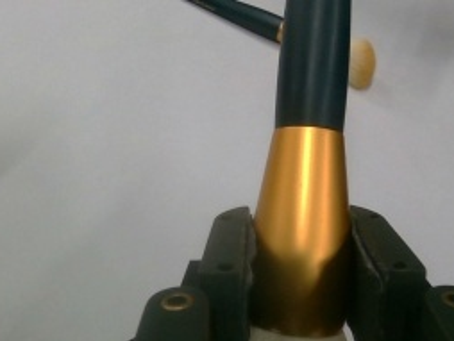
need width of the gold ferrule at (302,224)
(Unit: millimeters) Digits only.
18
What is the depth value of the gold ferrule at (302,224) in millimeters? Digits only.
74
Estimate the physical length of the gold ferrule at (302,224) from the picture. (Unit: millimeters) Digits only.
40
